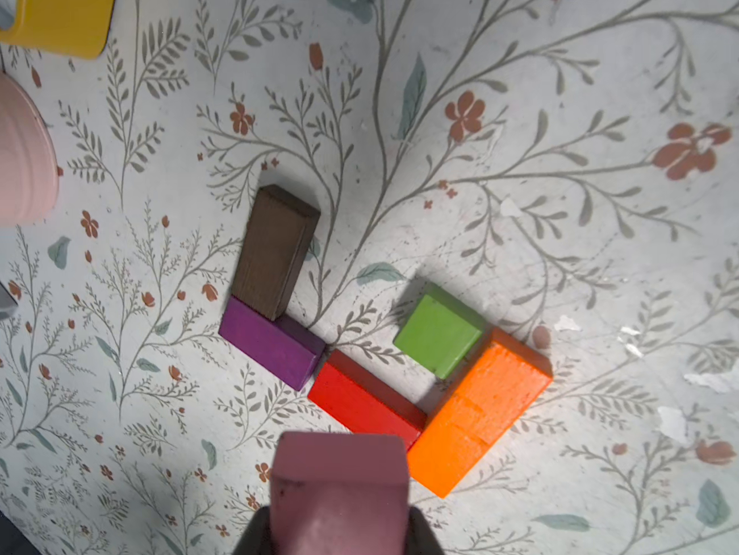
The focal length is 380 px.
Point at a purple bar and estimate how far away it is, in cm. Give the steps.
Pixel: (272, 340)
Edges: (227, 306), (314, 370)
Span in pixels = sqrt((314 - 227)^2 + (370 - 306)^2) = 108 px
True span: about 6.0 cm
Distance = focal length * true span / span in pixels = 380 * 6.0 / 108 = 21.1 cm
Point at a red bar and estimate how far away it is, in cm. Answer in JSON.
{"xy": [366, 400], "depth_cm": 20.2}
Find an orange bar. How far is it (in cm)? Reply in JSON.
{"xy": [477, 412], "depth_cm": 17.9}
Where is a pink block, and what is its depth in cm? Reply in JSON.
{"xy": [337, 504], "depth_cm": 7.7}
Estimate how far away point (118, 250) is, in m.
0.255
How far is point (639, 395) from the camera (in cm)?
16.4
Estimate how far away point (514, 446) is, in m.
0.195
